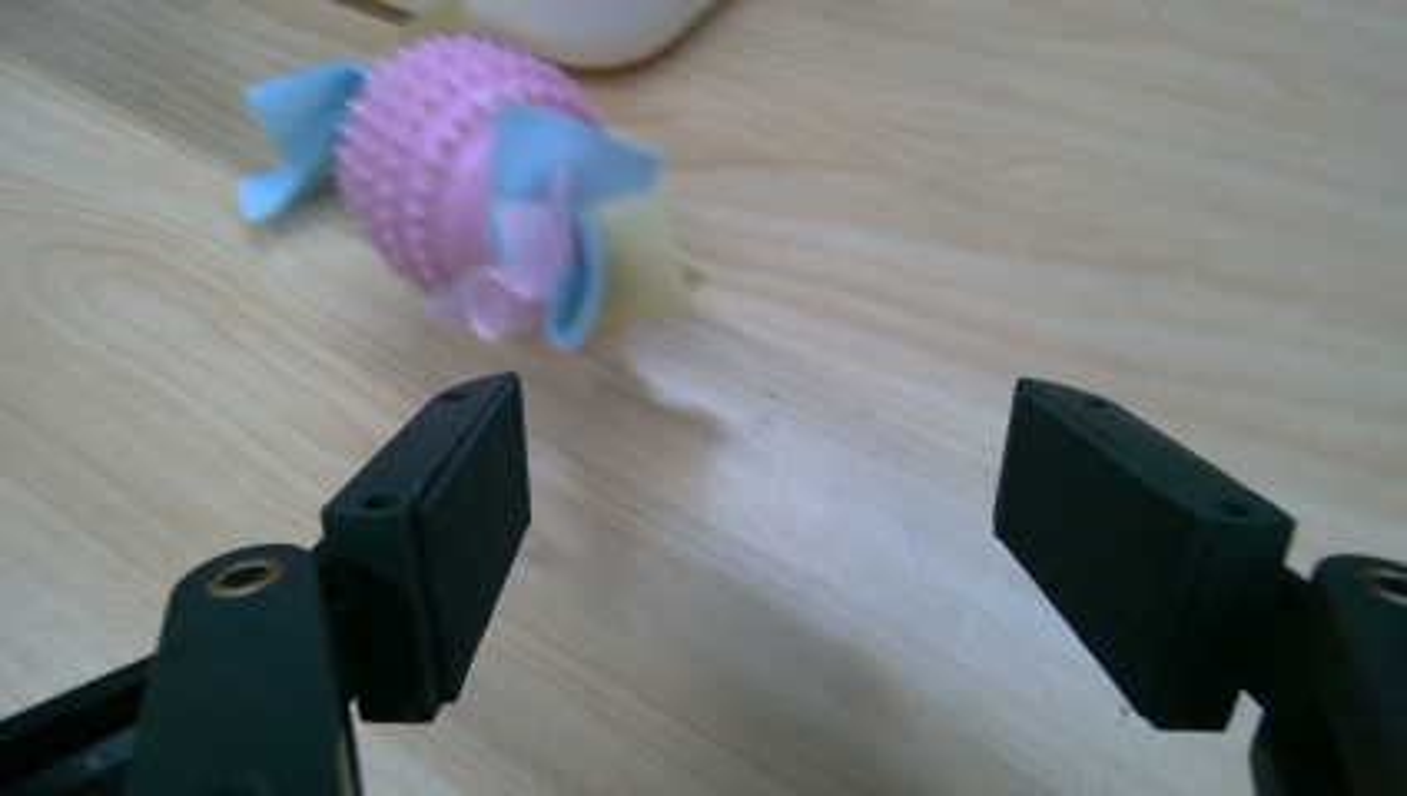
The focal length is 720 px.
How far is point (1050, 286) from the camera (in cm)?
17.8
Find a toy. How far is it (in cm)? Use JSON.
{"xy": [496, 190], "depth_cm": 11.7}
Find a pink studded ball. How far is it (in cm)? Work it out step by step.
Location: (416, 137)
Opposite edges: (373, 241), (523, 51)
Size in pixels = sqrt((523 - 373)^2 + (241 - 51)^2) = 242 px
Actual size ≈ 5.0 cm
Depth = focal length * actual size / size in pixels = 720 * 5.0 / 242 = 14.9 cm
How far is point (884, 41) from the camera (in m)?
0.23
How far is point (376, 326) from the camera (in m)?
0.18
